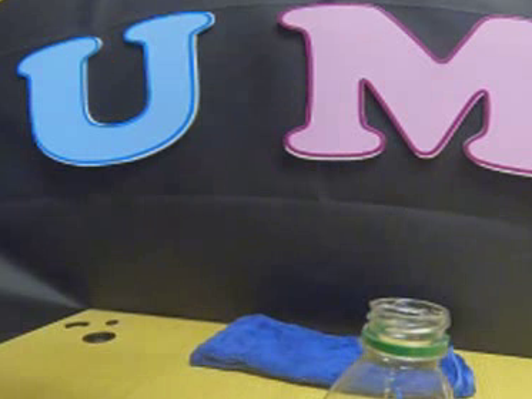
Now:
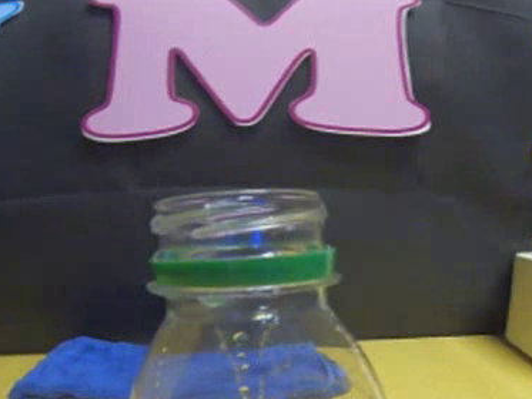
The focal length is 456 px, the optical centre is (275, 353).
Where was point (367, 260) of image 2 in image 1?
[520, 290]
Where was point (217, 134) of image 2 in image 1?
[400, 162]
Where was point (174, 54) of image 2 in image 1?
[363, 85]
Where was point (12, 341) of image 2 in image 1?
[193, 308]
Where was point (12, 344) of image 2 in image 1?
[193, 310]
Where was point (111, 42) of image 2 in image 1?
[306, 66]
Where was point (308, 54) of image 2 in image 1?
[482, 95]
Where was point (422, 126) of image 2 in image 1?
out of view
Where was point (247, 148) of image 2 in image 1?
[426, 177]
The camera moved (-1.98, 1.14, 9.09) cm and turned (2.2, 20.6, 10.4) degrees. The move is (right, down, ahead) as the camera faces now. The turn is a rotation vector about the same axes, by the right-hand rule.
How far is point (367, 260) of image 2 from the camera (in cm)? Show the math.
Match in image 1: (520, 290)
Lens distortion: too large to triangulate
Depth ≈ 54.7 cm
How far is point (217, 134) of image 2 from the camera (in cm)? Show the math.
Match in image 1: (400, 162)
Lens distortion: too large to triangulate
Depth ≈ 44.1 cm
